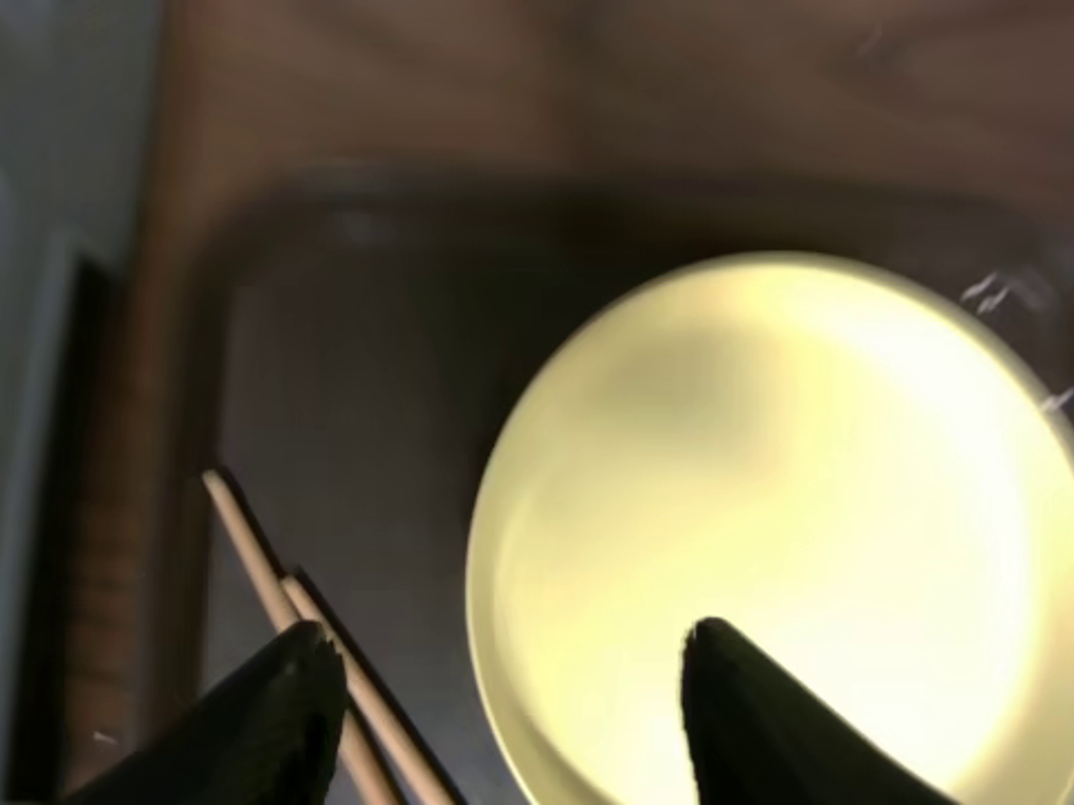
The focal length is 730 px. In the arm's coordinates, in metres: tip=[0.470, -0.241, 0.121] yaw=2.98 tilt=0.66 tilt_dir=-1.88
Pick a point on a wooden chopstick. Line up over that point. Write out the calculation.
Wooden chopstick: pixel (356, 756)
Where the gripper would land: (447, 600)
Offset right in the picture: about -0.023 m
Offset up in the picture: about -0.042 m
Picture right, in the arm's axes = (cos(yaw), sin(yaw)) = (cos(2.98), sin(2.98)) = (-0.987, 0.161)
Picture up, in the arm's axes = (-sin(yaw), cos(yaw)) = (-0.161, -0.987)
Move = offset right * picture right + offset up * picture up = -0.023 * (-0.987, 0.161) + (-0.042) * (-0.161, -0.987) = (0.029, 0.038) m
Target = tip + move = (0.470, -0.241) + (0.029, 0.038) = (0.499, -0.203) m
Length of the move = sqrt(0.029^2 + 0.038^2) = 0.048 m
Lined up already (within 0.02 m)? 0.048 >= 0.02, so no
